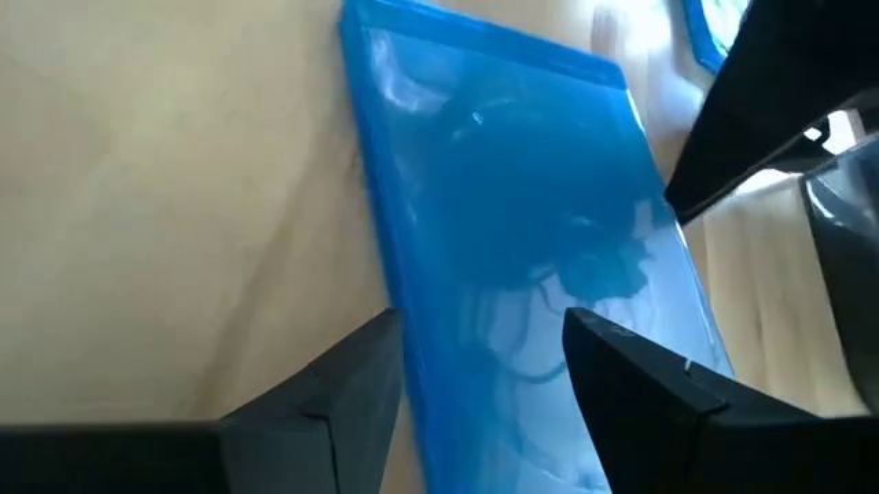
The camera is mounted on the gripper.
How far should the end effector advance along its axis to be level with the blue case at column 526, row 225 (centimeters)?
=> ~4.8 cm
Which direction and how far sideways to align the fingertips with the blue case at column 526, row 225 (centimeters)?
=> 1.7 cm to the right
